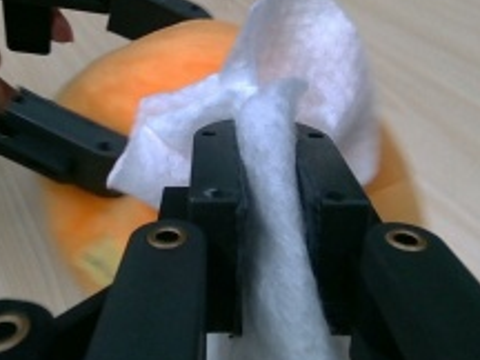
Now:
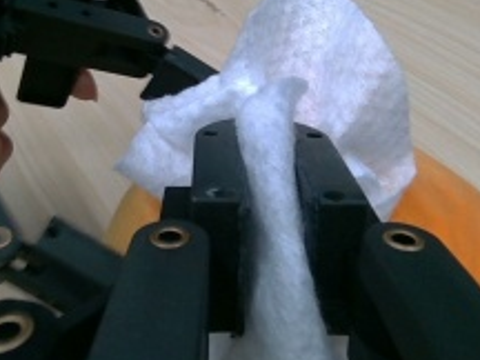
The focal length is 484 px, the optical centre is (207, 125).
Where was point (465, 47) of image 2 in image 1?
out of view
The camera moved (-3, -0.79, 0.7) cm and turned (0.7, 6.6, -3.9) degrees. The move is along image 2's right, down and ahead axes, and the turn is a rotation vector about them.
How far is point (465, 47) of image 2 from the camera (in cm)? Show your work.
In image 1: out of view, so can't triangulate
Depth by eye ~ 32.9 cm
